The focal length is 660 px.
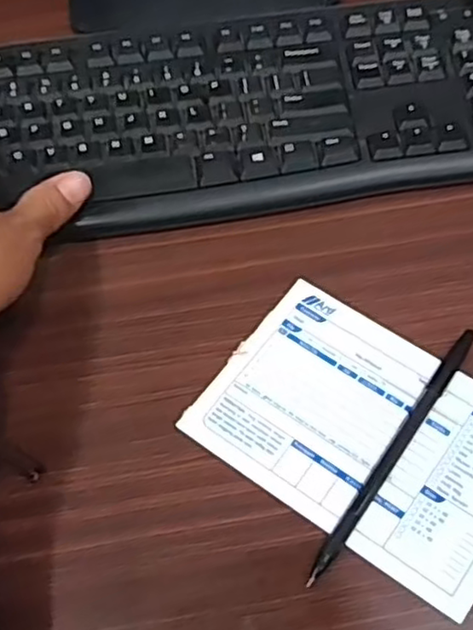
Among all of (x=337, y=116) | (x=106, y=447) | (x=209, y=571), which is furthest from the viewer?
(x=337, y=116)

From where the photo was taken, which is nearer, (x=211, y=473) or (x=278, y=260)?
(x=211, y=473)

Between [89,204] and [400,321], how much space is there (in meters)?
0.19

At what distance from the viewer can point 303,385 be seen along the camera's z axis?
33.3 cm

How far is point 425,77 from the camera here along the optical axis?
414 mm

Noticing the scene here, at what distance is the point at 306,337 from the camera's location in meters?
0.35

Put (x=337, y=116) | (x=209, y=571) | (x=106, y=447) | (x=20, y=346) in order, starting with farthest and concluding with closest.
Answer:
(x=337, y=116), (x=20, y=346), (x=106, y=447), (x=209, y=571)

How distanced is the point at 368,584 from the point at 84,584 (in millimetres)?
130

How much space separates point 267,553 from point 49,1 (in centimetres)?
42.9

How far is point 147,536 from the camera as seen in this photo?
0.30 metres

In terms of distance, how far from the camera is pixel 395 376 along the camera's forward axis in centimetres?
33.0

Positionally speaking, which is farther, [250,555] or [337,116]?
[337,116]

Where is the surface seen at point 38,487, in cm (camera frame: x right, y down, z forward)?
(-9.5, 8.4, 31.8)

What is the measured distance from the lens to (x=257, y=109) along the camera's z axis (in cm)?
41.3

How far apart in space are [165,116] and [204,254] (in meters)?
0.09

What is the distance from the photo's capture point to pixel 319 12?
454mm

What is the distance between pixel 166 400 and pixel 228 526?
74 millimetres

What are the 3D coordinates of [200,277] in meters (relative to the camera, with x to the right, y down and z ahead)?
(-0.019, -0.019, 0.376)

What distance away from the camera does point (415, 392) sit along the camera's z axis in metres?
0.32

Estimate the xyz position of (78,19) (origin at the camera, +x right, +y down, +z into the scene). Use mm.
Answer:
(-106, -200, 493)

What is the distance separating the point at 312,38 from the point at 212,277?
0.18 m

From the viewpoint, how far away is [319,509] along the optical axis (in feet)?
0.98

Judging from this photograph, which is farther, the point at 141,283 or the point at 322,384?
the point at 141,283
